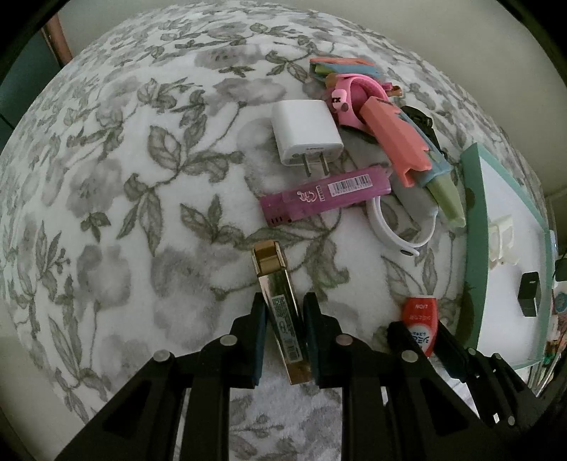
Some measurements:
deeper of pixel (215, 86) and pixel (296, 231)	Pixel (215, 86)
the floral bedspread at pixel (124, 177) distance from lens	13.5 cm
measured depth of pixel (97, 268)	11.9 cm
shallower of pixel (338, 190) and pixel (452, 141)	Pixel (338, 190)
